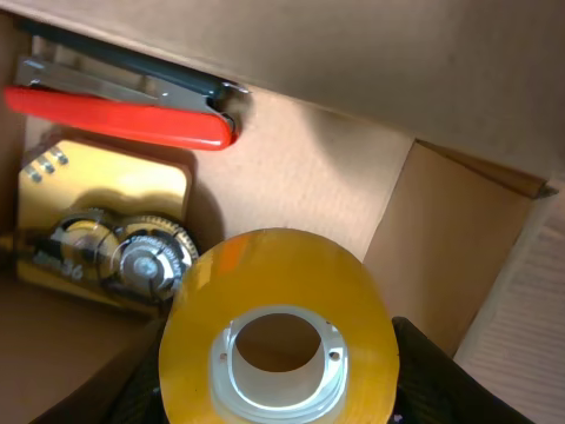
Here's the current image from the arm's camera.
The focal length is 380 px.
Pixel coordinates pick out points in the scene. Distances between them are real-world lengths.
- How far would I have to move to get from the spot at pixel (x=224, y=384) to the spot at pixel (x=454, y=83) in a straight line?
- About 7.4 centimetres
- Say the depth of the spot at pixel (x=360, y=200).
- About 17.9 centimetres
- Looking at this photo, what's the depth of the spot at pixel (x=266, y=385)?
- About 8.3 centimetres
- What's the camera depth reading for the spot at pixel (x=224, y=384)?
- About 7.7 centimetres
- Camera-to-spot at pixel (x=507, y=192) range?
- About 9.1 centimetres
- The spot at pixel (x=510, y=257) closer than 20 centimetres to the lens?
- Yep
